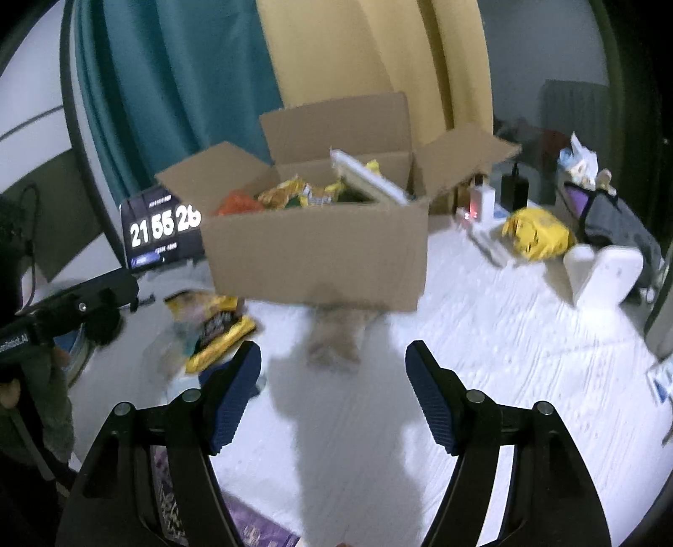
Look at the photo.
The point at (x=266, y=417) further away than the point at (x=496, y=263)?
No.
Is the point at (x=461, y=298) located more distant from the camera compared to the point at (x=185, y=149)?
No.
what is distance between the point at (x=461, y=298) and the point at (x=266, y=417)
~25 centimetres.
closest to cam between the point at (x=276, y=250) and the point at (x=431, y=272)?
The point at (x=276, y=250).
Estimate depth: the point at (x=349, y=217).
~24 centimetres.
